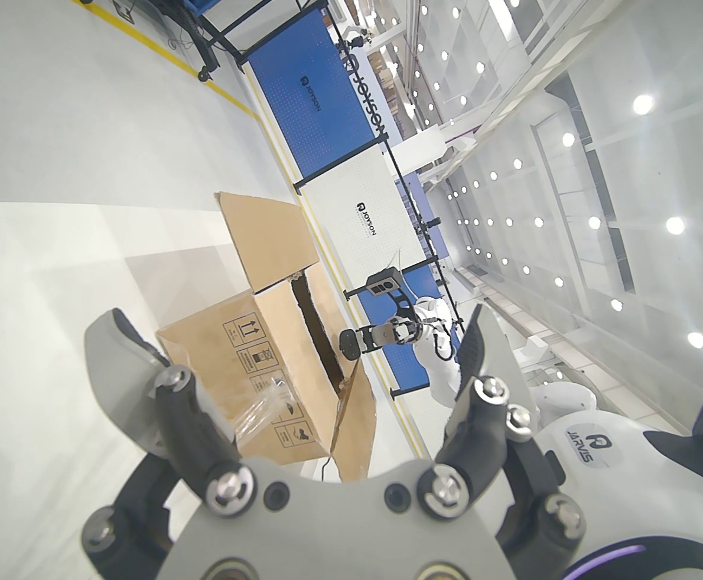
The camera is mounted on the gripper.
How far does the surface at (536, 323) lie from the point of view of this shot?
Estimated at 678.3 centimeters.

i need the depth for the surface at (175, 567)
The depth is 4.5 centimeters.

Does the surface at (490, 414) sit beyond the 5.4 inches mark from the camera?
No

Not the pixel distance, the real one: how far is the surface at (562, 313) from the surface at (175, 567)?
Around 810.7 centimeters, point to point.

